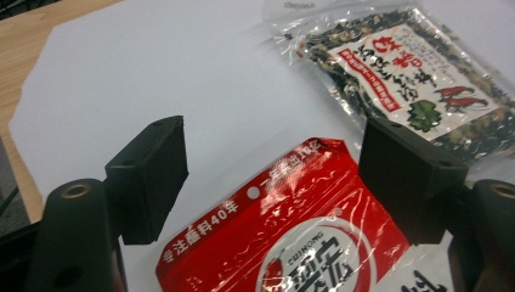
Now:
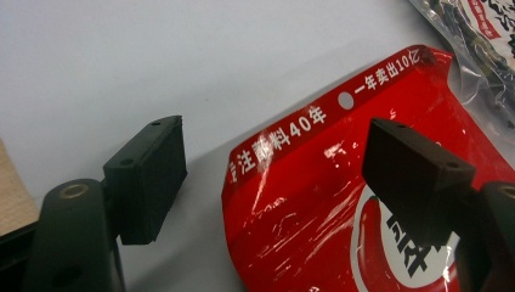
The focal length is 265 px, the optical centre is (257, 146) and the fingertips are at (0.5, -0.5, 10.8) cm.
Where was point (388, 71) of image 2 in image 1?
[290, 162]
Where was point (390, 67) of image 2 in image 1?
[292, 158]
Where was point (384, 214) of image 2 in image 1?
[286, 270]
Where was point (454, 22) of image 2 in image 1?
[358, 104]
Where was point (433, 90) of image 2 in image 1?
[330, 170]
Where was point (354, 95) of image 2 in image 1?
[259, 187]
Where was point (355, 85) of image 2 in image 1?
[261, 180]
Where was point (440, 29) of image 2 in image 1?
[348, 111]
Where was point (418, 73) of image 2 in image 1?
[318, 158]
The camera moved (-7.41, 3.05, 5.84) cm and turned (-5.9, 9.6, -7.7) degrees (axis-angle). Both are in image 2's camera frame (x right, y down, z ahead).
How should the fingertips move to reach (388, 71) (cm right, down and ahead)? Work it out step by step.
Same point in image 1: (290, 162)
Lens distortion: small
Without the rotation = (290, 162) rotated by (5.9, -9.6, 7.7) degrees = (245, 136)
Shift in x = 245 - 388 = -143 px
Pixels from centre = 245 - 257 = -12 px
Depth = (focal length · move right - pixels from centre · move ahead) / shift = (265 · (-7.41) - (-12) · 5.84) / (-143) = (-1963.65 - (-70.08)) / (-143) = -1893.57 / (-143) = 13.2 cm
Right of the camera = (x - centre x) · depth / focal length = (388 - 257) · 13.2 / 265 = 6.5 cm
Down from the camera = (y - centre y) · depth / focal length = (71 - 146) · 13.2 / 265 = -3.7 cm
Offset = (right, down, depth) - fingertips = (6.5, -3.7, 13.2) - (0.5, -0.5, 10.8) = (6.0, -3.2, 2.4) cm
If I closed now, would that point be between the fingertips? no
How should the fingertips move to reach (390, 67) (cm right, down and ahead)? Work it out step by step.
Same point in image 1: (292, 158)
Lens distortion: small
Without the rotation = (292, 158) rotated by (5.9, -9.6, 7.7) degrees = (247, 132)
Shift in x = 247 - 390 = -143 px
Pixels from centre = 247 - 257 = -10 px
Depth = (focal length · move right - pixels from centre · move ahead) / shift = (265 · (-7.41) - (-10) · 5.84) / (-143) = (-1963.65 - (-58.4)) / (-143) = -1905.25 / (-143) = 13.3 cm
Right of the camera = (x - centre x) · depth / focal length = (390 - 257) · 13.3 / 265 = 6.7 cm
Down from the camera = (y - centre y) · depth / focal length = (67 - 146) · 13.3 / 265 = -4.0 cm
Offset = (right, down, depth) - fingertips = (6.7, -4.0, 13.3) - (0.5, -0.5, 10.8) = (6.2, -3.5, 2.5) cm
If I closed now, would that point be between the fingertips? no
